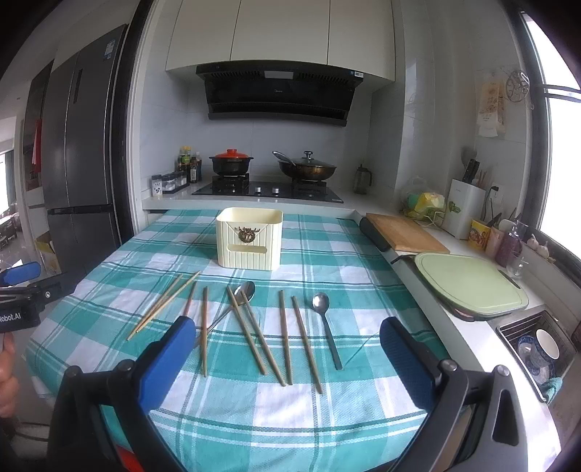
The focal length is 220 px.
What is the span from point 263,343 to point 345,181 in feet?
4.467

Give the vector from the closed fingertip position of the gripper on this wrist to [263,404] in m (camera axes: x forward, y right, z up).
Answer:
(0.118, -0.033, -0.169)

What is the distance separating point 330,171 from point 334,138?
16.12 inches

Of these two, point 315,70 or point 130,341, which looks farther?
point 315,70

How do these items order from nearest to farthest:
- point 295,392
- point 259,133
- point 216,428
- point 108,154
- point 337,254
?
1. point 216,428
2. point 295,392
3. point 337,254
4. point 108,154
5. point 259,133

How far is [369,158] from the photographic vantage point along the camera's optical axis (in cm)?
132.0

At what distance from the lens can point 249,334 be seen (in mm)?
359

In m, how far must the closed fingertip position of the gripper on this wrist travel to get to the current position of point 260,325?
0.284

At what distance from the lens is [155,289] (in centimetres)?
44.4

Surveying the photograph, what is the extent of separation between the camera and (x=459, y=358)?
0.893ft

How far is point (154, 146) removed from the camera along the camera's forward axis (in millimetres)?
944

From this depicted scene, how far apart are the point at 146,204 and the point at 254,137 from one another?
81.8cm

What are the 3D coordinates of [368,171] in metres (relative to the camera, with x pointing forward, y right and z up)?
(1.285, 0.516, 0.507)

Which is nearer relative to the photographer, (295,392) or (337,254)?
(295,392)

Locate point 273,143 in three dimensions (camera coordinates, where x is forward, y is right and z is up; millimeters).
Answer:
(1359, -88, 713)

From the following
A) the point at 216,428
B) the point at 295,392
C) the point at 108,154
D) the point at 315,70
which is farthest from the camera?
the point at 315,70

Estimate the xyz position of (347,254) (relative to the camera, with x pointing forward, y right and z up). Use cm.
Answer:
(67.7, 18.8, -1.0)

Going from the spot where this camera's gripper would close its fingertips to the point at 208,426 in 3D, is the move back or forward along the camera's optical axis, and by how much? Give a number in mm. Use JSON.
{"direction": "forward", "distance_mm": 73}

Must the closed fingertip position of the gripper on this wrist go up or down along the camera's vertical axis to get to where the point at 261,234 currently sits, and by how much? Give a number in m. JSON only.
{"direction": "up", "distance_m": 0.075}

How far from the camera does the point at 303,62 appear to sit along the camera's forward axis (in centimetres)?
82.9

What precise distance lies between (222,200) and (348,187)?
0.921 m

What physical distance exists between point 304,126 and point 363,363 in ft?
4.633

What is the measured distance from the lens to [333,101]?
3.603 feet

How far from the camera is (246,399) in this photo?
251 millimetres

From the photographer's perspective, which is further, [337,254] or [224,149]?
[224,149]

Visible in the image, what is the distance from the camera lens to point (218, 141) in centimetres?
133.8

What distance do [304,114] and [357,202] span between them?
654 mm
